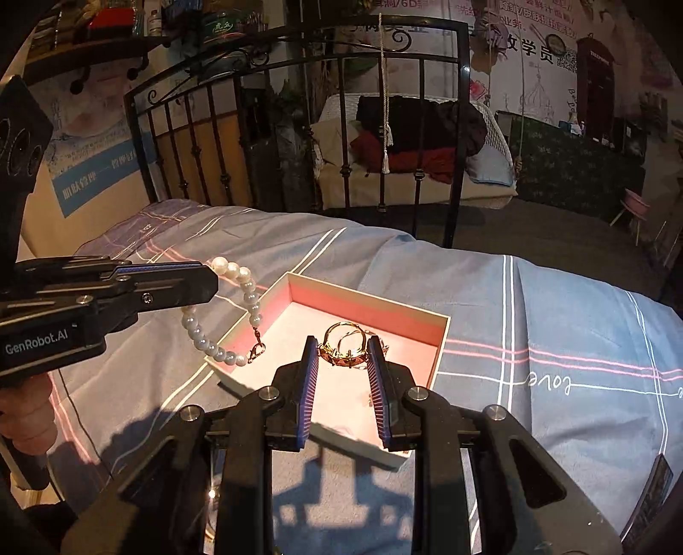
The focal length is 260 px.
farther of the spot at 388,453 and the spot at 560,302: The spot at 560,302.
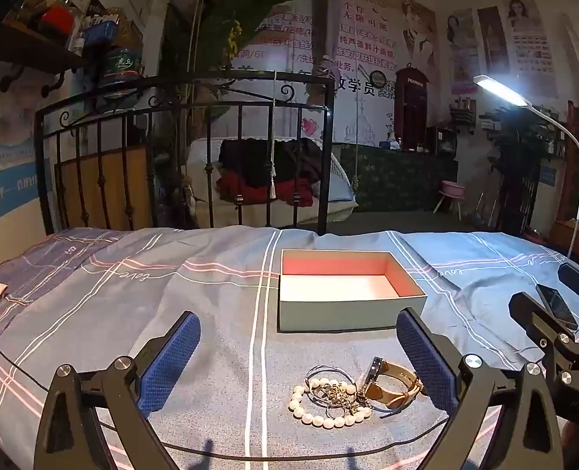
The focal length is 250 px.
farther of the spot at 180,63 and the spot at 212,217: The spot at 180,63.
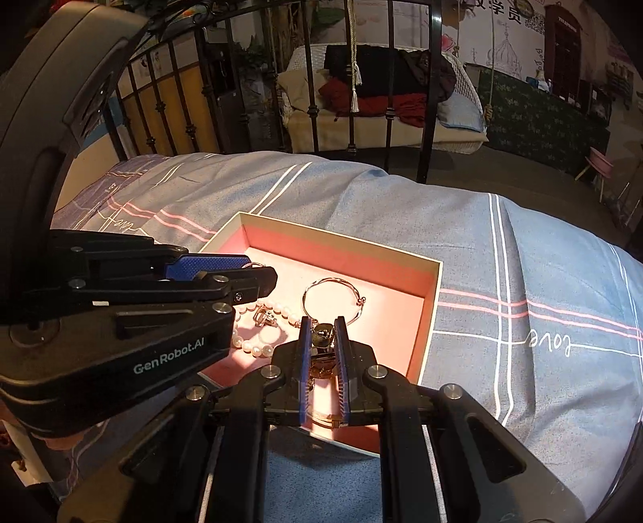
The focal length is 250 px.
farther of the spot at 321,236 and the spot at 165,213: The spot at 165,213.
